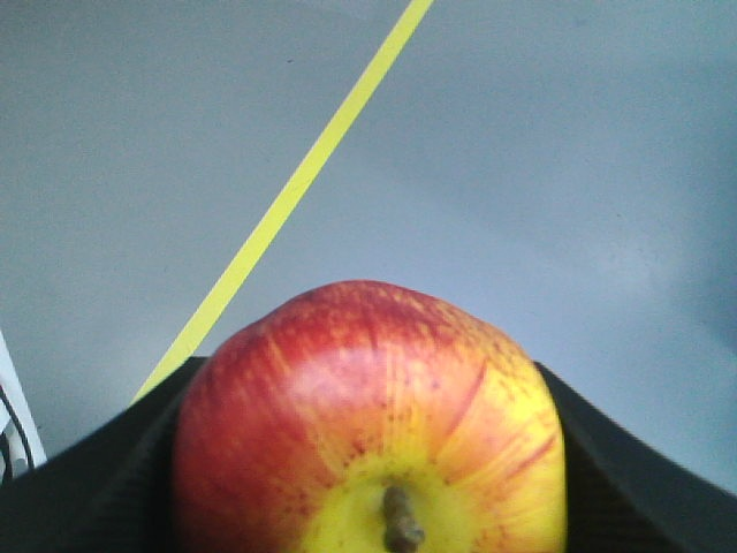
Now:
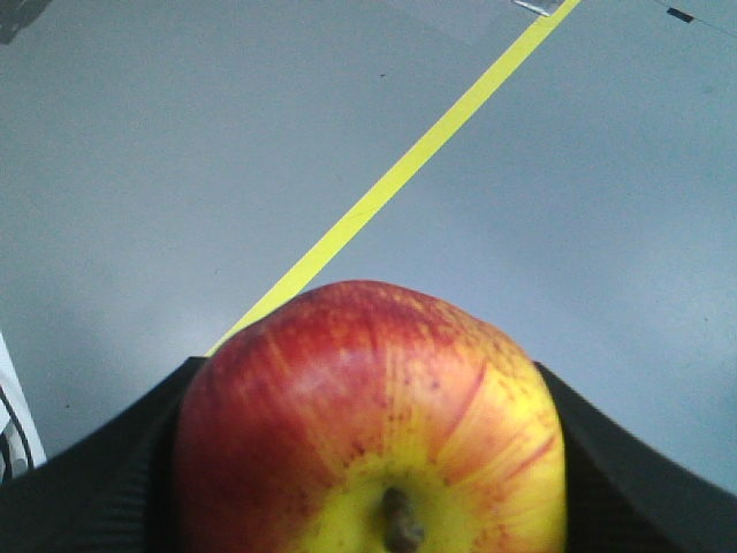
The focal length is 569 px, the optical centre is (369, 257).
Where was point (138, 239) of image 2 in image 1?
[81, 254]
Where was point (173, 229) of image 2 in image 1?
[114, 239]
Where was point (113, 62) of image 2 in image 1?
[21, 94]
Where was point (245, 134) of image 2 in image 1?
[169, 137]
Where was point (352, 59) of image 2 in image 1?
[259, 51]
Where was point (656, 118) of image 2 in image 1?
[543, 55]
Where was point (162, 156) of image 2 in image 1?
[90, 172]
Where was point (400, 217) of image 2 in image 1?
[332, 184]
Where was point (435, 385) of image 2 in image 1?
moved
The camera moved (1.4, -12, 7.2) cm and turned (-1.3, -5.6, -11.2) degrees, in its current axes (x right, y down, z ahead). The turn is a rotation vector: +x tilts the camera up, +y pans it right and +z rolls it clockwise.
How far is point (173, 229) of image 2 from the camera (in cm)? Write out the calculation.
Same point in image 1: (114, 239)
Lens distortion: small
Without the rotation = (114, 239) rotated by (1.3, 5.6, 11.2) degrees = (187, 185)
Parallax in y = 185 − 229 = -44 px
Pixels from centre = 185 − 257 = -72 px
Depth = (focal length × move down − pixels from centre × move ahead) ÷ parallax = (569 × (-12) − (-72) × 7.2) ÷ (-44) = (-6828 − (-518.4)) ÷ (-44) = -6309.6 ÷ (-44) = 143.4 cm
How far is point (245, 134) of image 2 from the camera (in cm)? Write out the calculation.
Same point in image 1: (169, 137)
Lens distortion: small
Without the rotation = (169, 137) rotated by (1.3, 5.6, 11.2) degrees = (256, 96)
Parallax in y = 96 − 134 = -38 px
Pixels from centre = 96 − 257 = -161 px
Depth = (focal length × move down − pixels from centre × move ahead) ÷ parallax = (569 × (-12) − (-161) × 7.2) ÷ (-38) = (-6828 − (-1159.2)) ÷ (-38) = -5668.8 ÷ (-38) = 149.2 cm
